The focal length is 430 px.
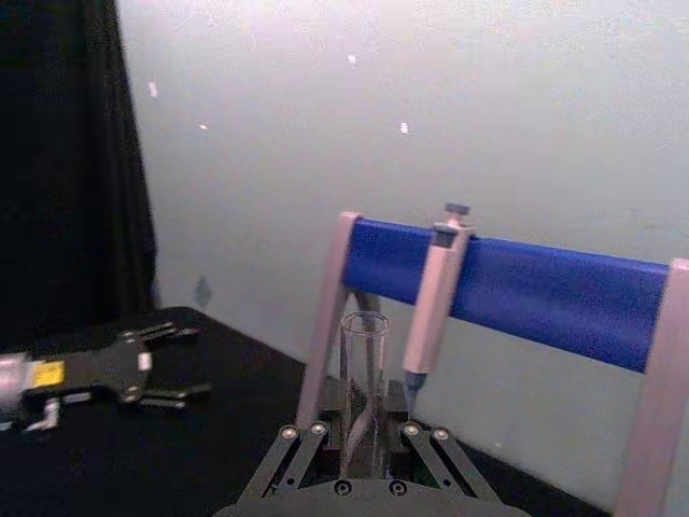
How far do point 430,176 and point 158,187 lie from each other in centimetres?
66.0

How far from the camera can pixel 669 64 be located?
0.323 meters

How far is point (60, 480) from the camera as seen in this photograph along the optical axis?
0.433 m

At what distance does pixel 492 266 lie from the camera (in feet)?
1.074

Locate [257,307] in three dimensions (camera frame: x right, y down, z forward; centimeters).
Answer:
(-15.0, 8.7, 75.6)

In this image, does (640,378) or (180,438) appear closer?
(640,378)

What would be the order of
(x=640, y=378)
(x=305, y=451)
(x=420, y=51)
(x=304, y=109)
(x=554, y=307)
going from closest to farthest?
(x=305, y=451), (x=554, y=307), (x=640, y=378), (x=420, y=51), (x=304, y=109)

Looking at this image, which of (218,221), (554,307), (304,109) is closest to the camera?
(554,307)

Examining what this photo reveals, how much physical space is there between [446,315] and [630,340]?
0.122 metres

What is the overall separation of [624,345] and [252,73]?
0.602 metres

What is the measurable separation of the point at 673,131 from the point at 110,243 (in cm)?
98.5

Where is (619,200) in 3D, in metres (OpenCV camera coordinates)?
(0.238, -0.050, 0.360)

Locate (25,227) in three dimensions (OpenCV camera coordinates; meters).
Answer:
(-0.635, -0.062, 0.841)

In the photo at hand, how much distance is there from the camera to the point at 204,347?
732 millimetres

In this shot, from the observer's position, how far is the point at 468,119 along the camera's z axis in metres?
0.436

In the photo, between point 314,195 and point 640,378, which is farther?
point 314,195

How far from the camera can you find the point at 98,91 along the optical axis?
87.8cm

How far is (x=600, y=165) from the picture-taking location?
36.5cm

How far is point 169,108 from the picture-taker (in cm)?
82.5

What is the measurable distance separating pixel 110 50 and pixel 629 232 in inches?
38.79

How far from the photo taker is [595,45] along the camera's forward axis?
0.352m

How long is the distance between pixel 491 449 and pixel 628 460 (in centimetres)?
24.9

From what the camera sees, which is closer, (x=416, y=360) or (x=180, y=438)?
(x=416, y=360)
